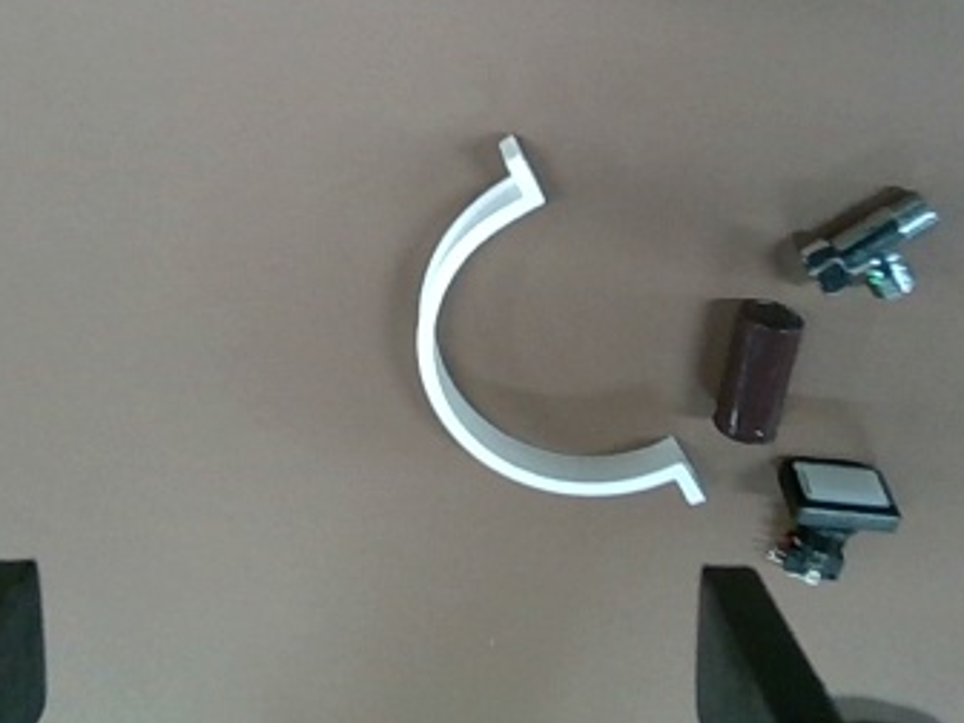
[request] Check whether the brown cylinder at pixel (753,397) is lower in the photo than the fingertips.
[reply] no
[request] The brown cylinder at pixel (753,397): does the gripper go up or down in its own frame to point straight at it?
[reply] down
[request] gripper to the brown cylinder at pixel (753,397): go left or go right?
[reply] right
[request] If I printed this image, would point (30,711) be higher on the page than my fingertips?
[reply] no
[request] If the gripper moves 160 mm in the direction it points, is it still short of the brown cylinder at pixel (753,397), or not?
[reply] yes
